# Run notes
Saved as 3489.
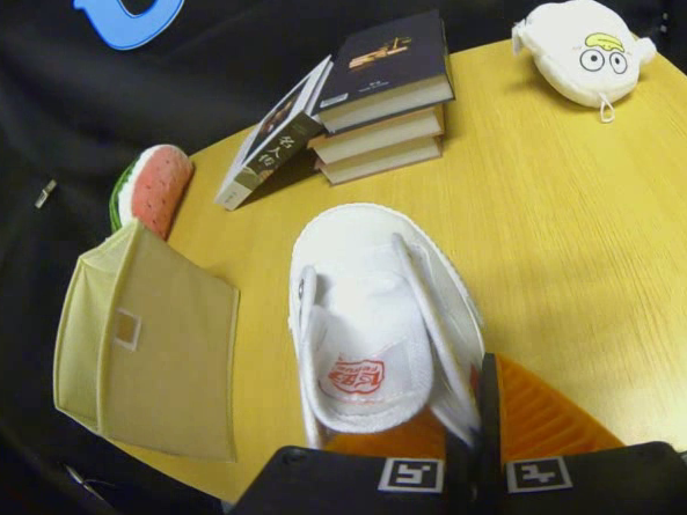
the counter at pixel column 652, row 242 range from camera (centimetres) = 25
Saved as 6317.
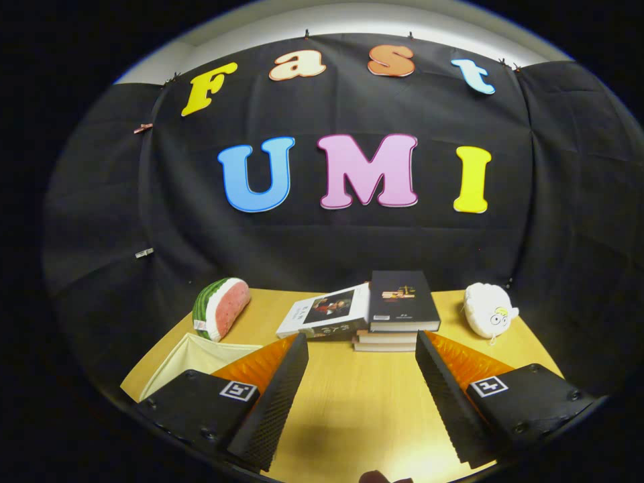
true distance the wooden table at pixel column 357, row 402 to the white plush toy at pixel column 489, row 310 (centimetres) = 42
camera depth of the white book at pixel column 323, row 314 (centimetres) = 54
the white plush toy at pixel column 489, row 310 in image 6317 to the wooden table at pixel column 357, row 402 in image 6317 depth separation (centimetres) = 9
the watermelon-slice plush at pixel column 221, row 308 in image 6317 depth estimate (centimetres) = 58
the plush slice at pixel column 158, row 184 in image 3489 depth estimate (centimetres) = 69
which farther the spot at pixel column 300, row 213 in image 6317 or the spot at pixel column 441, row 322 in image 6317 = spot at pixel column 300, row 213 in image 6317
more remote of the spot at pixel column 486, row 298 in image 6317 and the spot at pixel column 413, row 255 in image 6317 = spot at pixel column 413, row 255 in image 6317
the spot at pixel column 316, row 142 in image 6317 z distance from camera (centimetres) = 73
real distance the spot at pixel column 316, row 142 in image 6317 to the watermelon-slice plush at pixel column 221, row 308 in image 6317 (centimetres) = 70
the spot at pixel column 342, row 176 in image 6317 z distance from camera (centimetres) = 76
